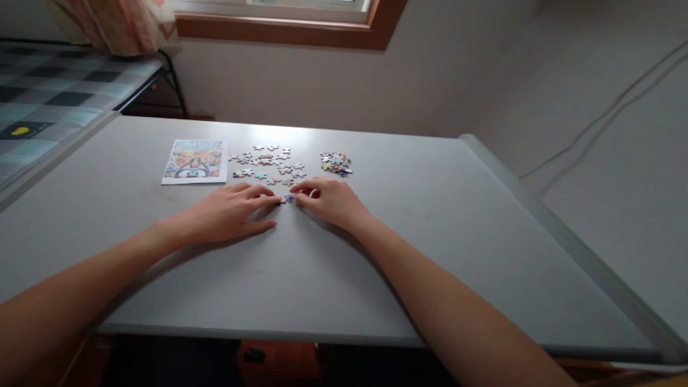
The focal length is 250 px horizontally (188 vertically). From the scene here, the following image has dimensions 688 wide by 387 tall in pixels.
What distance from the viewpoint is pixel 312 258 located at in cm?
33.7

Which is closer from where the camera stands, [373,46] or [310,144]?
[310,144]

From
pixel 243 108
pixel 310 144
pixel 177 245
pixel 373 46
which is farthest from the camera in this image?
pixel 243 108

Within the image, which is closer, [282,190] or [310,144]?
[282,190]

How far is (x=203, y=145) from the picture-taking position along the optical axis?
1.402 ft

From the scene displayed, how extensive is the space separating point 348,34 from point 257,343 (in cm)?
153.0

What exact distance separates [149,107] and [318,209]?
3.201ft

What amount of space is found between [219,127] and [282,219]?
332 millimetres

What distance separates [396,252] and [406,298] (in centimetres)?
6.2

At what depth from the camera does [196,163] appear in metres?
0.394

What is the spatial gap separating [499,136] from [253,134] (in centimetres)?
130.9

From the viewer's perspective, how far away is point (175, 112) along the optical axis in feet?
3.217

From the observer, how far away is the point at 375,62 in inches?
43.33

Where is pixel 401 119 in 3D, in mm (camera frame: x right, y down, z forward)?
(266, -477, 1280)

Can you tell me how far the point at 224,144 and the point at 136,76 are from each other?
0.720 metres

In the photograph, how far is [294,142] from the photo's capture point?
0.498 m

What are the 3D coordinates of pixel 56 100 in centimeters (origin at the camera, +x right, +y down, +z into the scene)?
(-86.8, -37.3, 53.9)

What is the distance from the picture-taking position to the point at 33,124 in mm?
460

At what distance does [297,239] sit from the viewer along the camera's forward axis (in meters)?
0.344

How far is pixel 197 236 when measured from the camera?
258mm

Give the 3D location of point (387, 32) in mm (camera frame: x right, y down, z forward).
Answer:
(173, -861, 1008)

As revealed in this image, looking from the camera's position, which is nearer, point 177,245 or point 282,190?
point 177,245

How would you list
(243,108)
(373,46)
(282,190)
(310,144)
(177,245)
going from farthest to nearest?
(243,108) → (373,46) → (310,144) → (282,190) → (177,245)
